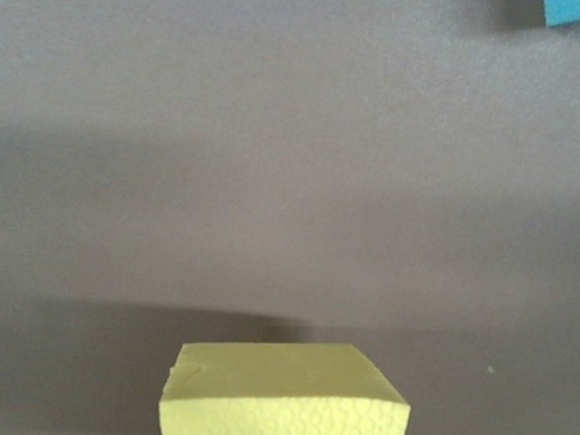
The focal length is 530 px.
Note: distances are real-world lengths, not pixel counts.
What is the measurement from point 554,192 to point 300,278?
11.0 cm

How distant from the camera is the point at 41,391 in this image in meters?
0.225

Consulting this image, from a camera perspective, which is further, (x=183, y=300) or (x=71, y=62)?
(x=183, y=300)

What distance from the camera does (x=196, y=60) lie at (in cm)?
19.9

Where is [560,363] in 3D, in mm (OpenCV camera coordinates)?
(123, 66, 230)

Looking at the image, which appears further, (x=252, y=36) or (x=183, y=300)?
(x=183, y=300)

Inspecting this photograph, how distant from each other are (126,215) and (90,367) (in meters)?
0.069

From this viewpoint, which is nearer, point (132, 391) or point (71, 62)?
point (71, 62)

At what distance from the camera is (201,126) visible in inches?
8.03

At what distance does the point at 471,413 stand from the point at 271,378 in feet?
0.455

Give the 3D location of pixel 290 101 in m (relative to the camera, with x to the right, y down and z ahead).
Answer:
(0.000, -0.043, 0.203)

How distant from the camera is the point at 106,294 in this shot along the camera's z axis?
217 millimetres

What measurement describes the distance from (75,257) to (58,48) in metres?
0.078

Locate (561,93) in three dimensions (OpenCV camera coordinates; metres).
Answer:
(0.105, -0.048, 0.205)

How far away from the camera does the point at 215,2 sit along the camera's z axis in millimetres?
195

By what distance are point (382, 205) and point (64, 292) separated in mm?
133

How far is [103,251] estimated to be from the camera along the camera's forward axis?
21.3 cm

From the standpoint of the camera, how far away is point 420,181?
211 mm

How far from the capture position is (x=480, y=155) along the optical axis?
0.209m

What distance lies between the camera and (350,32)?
199 millimetres
